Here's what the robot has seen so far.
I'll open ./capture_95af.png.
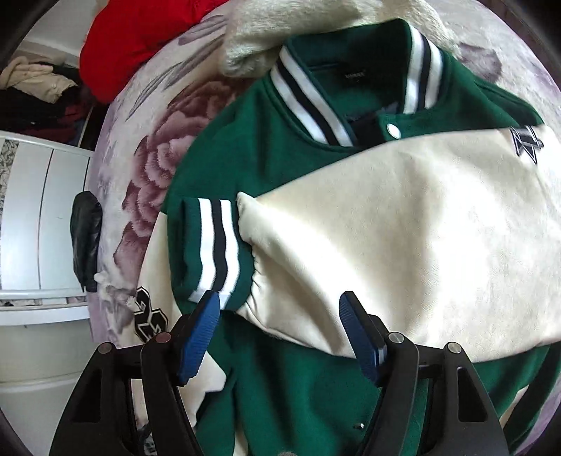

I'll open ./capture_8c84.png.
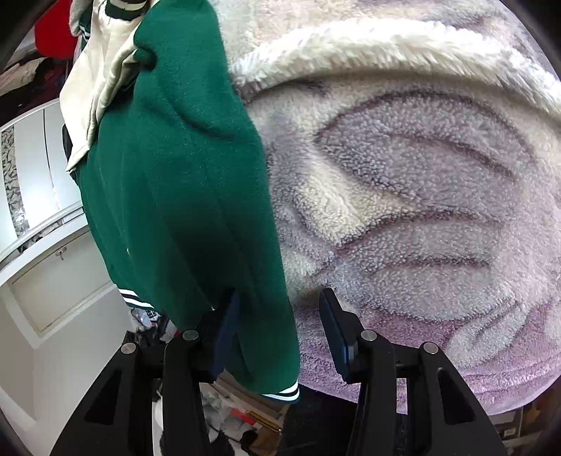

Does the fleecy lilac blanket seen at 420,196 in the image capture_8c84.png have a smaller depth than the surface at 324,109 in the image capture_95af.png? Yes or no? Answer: Yes.
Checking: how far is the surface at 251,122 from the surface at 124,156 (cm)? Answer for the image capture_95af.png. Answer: 41.9 cm.
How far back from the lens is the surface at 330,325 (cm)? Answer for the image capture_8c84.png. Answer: 9.3 cm.
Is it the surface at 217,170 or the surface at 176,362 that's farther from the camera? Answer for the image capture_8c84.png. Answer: The surface at 217,170.
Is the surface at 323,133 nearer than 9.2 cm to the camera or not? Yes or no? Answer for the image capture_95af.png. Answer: No.
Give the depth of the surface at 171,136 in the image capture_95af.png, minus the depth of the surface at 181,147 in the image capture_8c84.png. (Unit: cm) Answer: 21.3 cm.
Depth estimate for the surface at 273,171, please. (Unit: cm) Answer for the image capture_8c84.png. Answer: 11.4 cm.
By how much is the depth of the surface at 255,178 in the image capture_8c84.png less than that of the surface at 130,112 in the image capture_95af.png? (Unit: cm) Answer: 34.4 cm.
